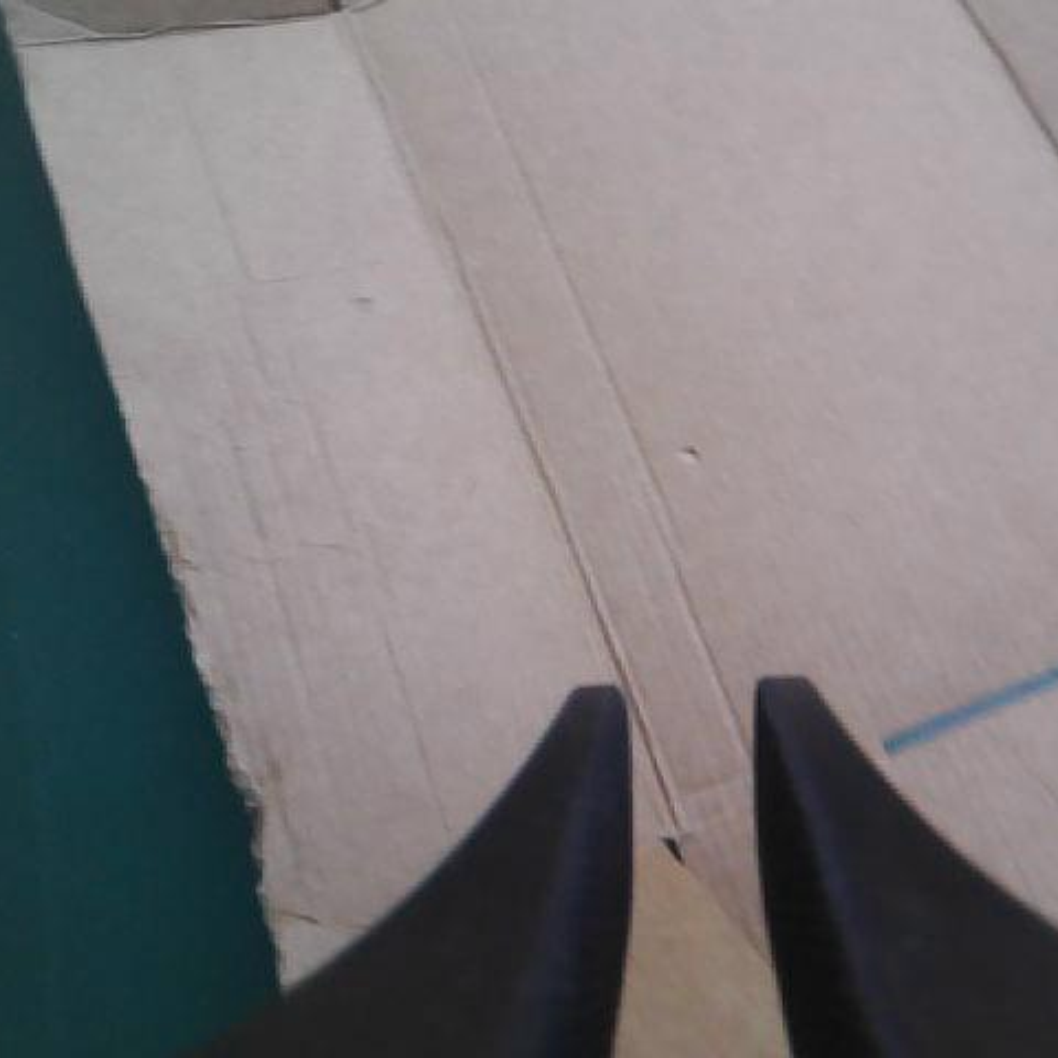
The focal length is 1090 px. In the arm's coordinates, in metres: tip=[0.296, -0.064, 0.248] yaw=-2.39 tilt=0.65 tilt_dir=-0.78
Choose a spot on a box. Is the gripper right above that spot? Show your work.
Box: pixel (754, 331)
Where the gripper would land: (712, 781)
Offset right in the image ≈ 0.017 m
Offset up in the image ≈ 0.125 m
Image right, in the arm's axes = (cos(yaw), sin(yaw)) = (cos(-2.39), sin(-2.39)) = (-0.731, -0.683)
Image up, in the arm's axes = (-sin(yaw), cos(yaw)) = (0.683, -0.731)
Move = offset right × image right + offset up × image up = 0.017 × (-0.731, -0.683) + 0.125 × (0.683, -0.731) = (0.073, -0.103) m
Target = tip + move = (0.296, -0.064) + (0.073, -0.103) = (0.369, -0.167) m
Distance to move = √(0.073² + (-0.103)²) = 0.126 m
Lined up (within 0.02 m)? 0.126 ≥ 0.02, so no
